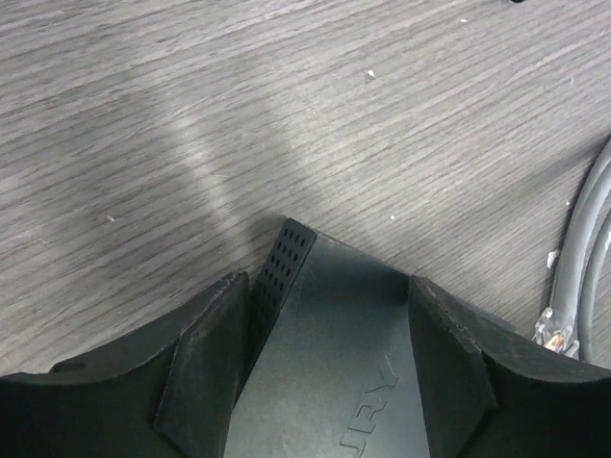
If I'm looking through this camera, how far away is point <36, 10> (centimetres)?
11.6 cm

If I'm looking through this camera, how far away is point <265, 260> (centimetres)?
15.4 cm

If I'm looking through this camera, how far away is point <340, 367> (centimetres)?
14.6 cm

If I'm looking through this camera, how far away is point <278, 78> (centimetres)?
14.2 cm

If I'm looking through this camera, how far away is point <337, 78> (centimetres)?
15.0 cm

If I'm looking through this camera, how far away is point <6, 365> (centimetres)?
13.1 cm

